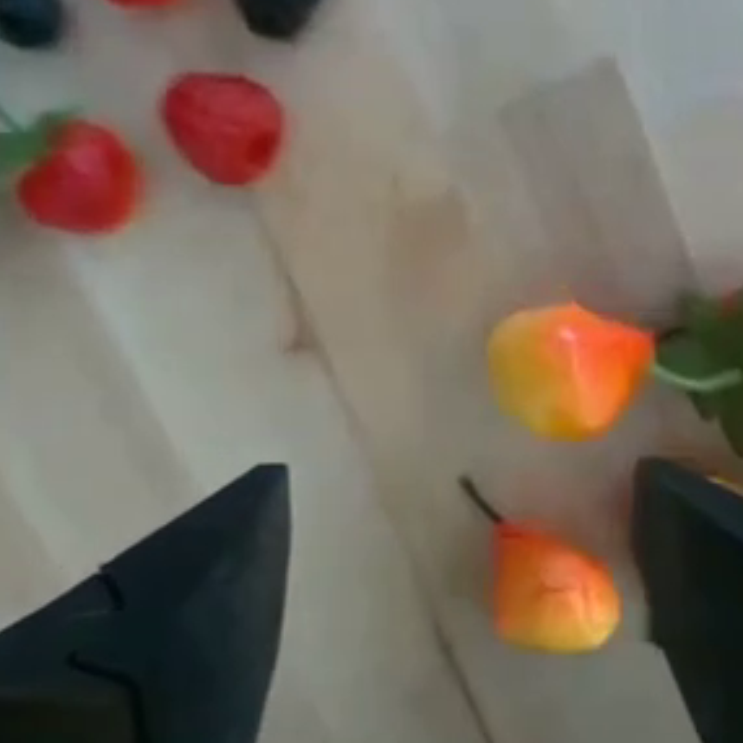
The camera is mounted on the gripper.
Plotting raw top-origin pixel (x, y) centers on a standard y-up chart, which point sits nearer the chart's top, the short dark stem at x=466, y=481 or the strawberry at x=224, y=113?
Answer: the short dark stem
If this photo were rotated a quarter turn clockwise, which part would the strawberry at x=224, y=113 end up in, top or bottom?
Answer: top
If the strawberry at x=224, y=113 drifted to the left in the image and the short dark stem at x=466, y=481 didn't move, would the two get closer horizontally?
Answer: no
